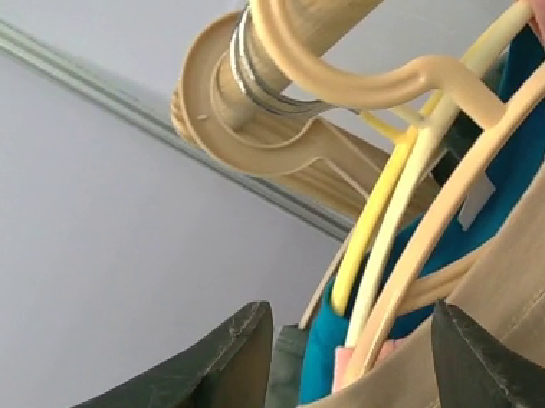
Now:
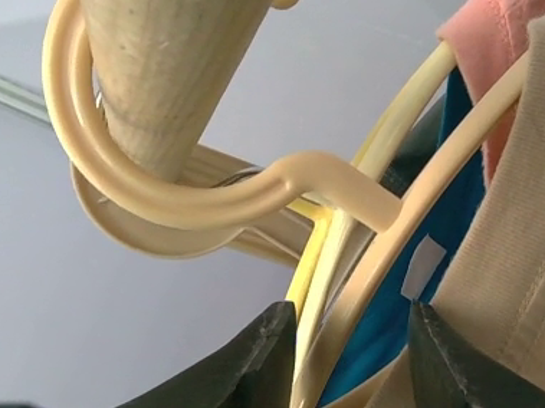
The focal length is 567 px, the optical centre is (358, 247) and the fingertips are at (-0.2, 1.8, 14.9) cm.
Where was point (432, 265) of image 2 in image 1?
[483, 199]
